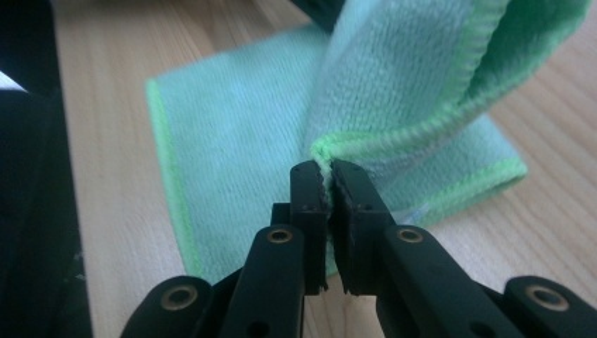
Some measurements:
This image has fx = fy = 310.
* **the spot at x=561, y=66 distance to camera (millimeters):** 140
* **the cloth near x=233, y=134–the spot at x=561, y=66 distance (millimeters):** 153
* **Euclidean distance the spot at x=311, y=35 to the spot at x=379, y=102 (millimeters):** 79
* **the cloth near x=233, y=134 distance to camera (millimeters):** 130
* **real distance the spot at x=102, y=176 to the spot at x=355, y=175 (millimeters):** 134
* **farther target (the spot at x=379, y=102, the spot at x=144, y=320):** spot at x=379, y=102
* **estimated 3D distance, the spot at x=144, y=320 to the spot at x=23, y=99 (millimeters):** 246
